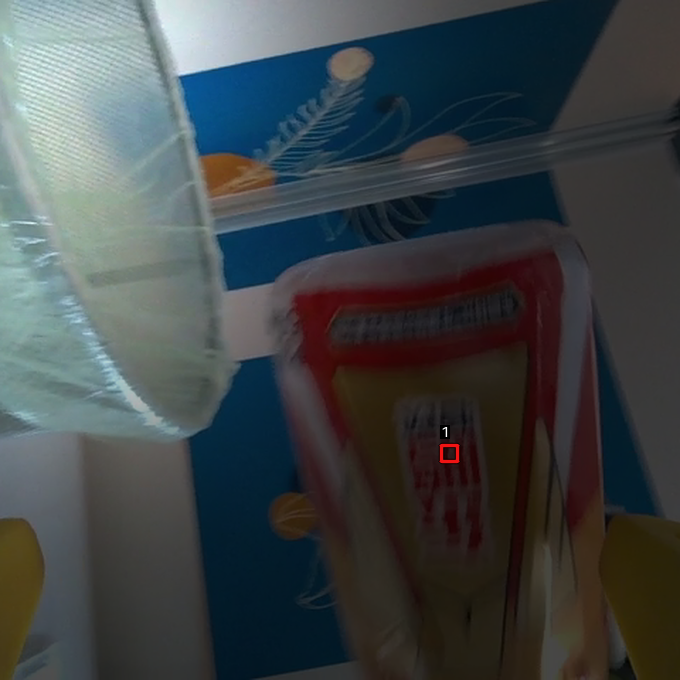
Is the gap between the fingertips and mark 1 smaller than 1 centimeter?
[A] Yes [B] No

B

